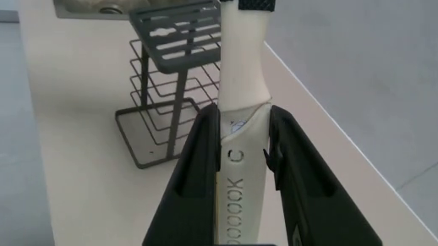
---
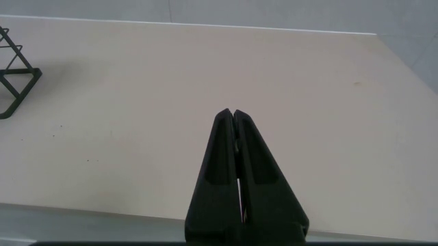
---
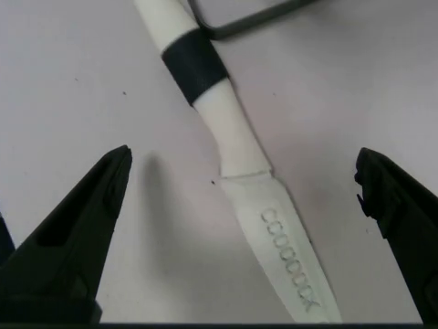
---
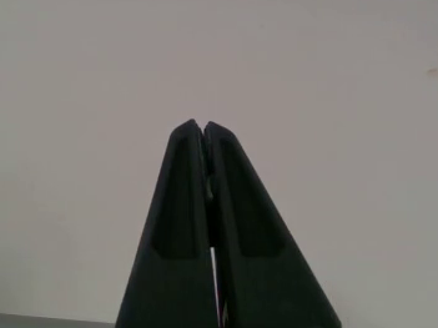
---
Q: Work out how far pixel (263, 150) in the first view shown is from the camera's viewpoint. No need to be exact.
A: 0.12 m
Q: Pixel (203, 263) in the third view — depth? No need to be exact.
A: 0.14 m
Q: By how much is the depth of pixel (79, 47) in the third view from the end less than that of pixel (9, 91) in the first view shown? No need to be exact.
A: 0.78 m
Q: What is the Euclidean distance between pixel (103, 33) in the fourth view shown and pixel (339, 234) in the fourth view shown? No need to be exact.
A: 0.34 m
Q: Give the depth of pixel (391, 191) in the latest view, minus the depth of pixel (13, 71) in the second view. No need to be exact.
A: -0.08 m
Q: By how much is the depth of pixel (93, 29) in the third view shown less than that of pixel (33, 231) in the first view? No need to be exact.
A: 0.85 m
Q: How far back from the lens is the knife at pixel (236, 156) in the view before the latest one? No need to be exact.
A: 0.13 m
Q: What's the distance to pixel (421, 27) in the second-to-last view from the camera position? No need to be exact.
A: 0.13 m
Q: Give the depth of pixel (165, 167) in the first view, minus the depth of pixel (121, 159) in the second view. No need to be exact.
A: 0.09 m
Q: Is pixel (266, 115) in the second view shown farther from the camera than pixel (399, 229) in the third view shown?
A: Yes
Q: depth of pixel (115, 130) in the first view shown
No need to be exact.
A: 0.43 m
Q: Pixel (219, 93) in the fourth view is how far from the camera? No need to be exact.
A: 0.42 m
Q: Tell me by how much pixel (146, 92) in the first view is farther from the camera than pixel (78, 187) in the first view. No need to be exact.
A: 0.08 m
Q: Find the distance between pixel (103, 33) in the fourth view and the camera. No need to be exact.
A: 0.47 m
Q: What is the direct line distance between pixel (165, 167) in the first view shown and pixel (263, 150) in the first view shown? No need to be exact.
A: 0.32 m
